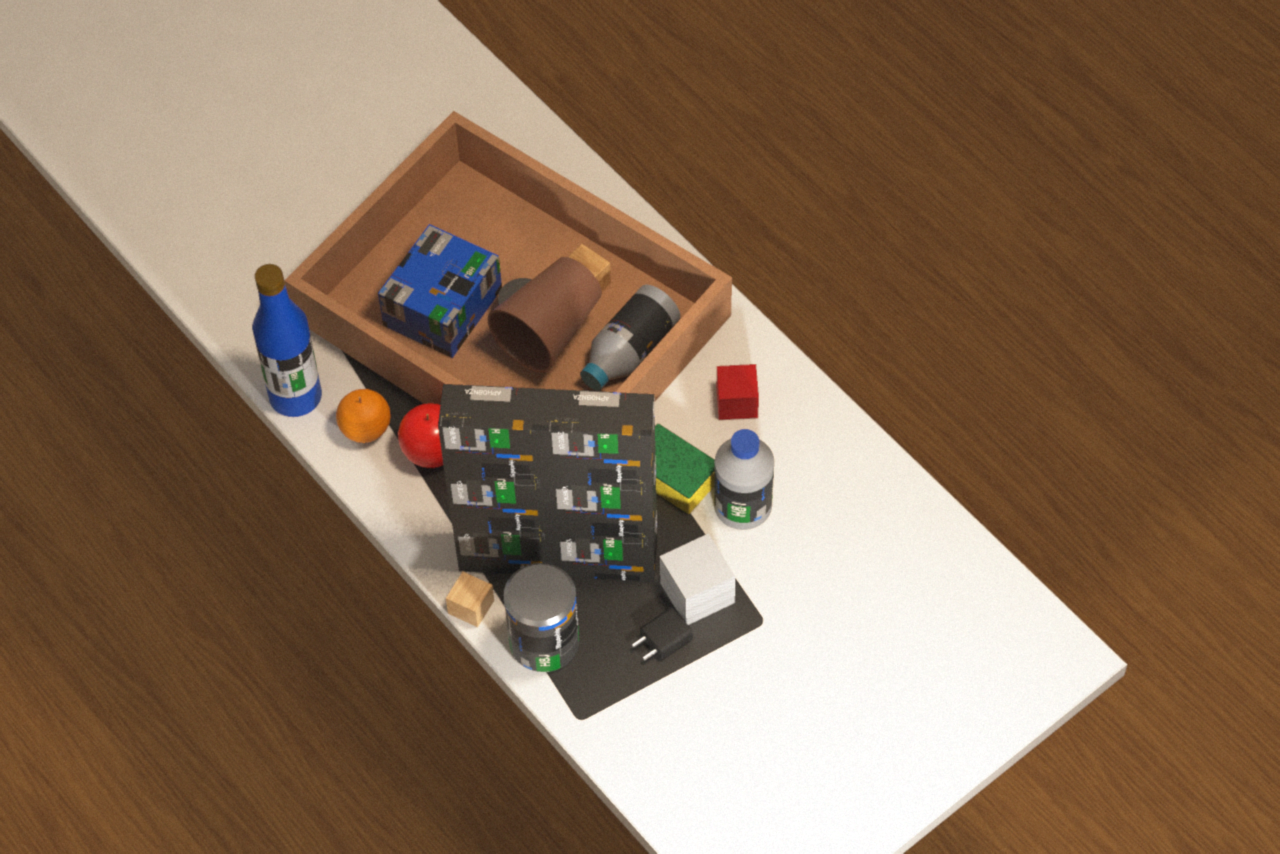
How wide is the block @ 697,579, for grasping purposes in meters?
0.07 m
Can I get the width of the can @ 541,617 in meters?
0.07 m
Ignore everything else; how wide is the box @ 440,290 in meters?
0.11 m
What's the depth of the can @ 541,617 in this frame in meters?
2.81 m
